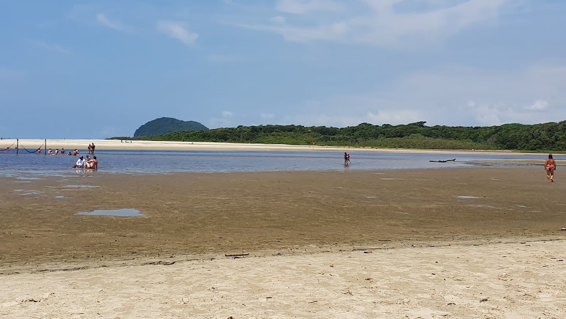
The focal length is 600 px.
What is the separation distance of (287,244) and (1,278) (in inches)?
230

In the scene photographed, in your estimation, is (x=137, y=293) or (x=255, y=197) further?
(x=255, y=197)

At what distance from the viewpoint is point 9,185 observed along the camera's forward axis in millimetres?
27098

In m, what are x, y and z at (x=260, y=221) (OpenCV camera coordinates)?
(-0.64, 1.74, 17.01)

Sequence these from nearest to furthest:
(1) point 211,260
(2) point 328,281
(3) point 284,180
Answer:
1. (2) point 328,281
2. (1) point 211,260
3. (3) point 284,180

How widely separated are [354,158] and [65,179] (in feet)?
159

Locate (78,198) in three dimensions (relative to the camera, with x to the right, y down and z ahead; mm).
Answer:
(-7538, 1439, 22145)

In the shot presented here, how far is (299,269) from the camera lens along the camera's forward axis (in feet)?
30.9

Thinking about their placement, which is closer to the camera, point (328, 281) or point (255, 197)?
point (328, 281)

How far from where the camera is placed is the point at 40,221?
16.2 m

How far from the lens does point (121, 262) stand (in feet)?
34.9

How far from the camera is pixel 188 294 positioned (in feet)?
25.6

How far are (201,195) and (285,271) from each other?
15.0 m

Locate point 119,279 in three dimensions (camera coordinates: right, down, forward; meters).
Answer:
(-2.40, 1.75, 8.88)

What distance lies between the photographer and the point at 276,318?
6742mm

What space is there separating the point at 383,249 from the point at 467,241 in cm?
261

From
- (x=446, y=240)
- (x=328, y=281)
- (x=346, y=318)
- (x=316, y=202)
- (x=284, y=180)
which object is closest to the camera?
(x=346, y=318)

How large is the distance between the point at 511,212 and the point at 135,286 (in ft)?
51.0

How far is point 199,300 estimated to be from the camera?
752cm

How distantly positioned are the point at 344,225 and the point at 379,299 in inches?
354

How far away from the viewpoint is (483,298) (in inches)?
297

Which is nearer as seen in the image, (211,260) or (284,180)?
(211,260)

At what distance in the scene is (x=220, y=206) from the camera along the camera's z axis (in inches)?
809
